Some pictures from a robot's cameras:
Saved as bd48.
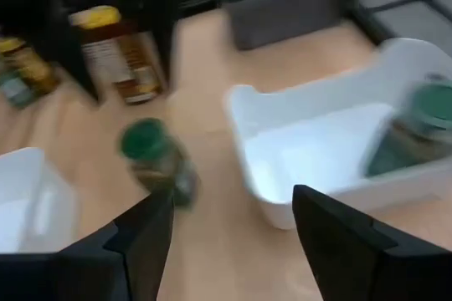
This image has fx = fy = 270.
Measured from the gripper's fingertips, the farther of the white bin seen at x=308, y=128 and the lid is the white bin.
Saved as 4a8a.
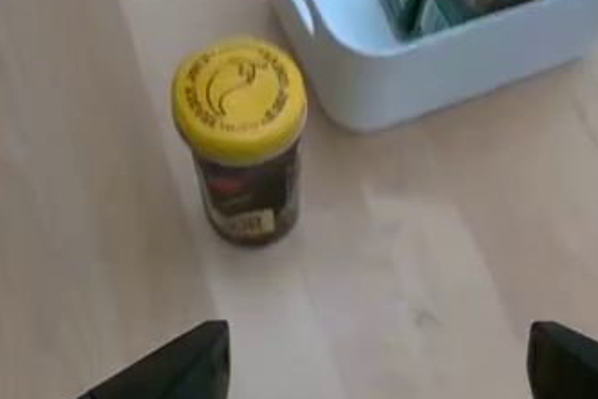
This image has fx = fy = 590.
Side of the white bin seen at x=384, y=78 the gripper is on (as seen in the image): left
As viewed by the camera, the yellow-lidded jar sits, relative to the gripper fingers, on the left.
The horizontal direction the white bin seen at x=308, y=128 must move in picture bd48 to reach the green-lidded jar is left.
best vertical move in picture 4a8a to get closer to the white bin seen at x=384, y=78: up
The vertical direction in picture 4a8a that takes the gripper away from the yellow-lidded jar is down.
